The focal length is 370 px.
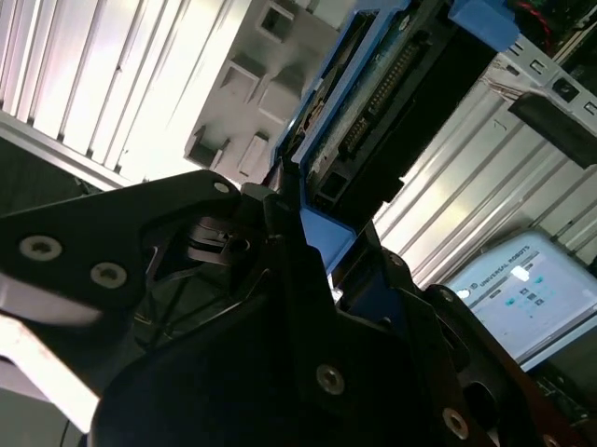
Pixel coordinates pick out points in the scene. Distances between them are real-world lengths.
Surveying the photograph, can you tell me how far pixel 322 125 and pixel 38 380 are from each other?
12.1 centimetres

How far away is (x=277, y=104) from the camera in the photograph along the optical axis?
0.992 feet

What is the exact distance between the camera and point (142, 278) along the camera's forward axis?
6.9cm

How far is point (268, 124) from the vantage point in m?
0.448

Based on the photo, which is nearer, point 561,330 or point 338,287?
point 338,287

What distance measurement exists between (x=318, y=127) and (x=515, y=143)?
40.3cm

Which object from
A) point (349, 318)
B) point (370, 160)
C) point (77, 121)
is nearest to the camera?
point (349, 318)

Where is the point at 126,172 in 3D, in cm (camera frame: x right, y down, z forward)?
(-23.2, -6.7, 50.2)

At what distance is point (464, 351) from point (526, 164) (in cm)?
45.0

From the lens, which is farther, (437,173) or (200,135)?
(437,173)

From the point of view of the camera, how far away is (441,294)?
0.390ft

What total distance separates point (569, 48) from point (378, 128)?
1.296 ft

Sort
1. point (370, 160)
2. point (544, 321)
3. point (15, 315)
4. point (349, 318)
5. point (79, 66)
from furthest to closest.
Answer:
point (544, 321)
point (79, 66)
point (370, 160)
point (349, 318)
point (15, 315)

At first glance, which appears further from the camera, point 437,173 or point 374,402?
point 437,173

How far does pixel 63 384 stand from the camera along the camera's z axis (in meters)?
0.061

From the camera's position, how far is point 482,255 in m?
0.495

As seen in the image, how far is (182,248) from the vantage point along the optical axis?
0.102m

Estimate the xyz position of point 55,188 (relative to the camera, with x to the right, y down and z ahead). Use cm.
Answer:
(-95.8, -13.2, 145.6)

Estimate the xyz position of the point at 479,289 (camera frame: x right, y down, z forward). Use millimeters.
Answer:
(255, 94, 512)

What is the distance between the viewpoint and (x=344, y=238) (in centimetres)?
12.2

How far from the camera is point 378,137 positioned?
0.382ft

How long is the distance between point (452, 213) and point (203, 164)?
334mm

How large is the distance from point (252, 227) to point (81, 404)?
0.063 metres
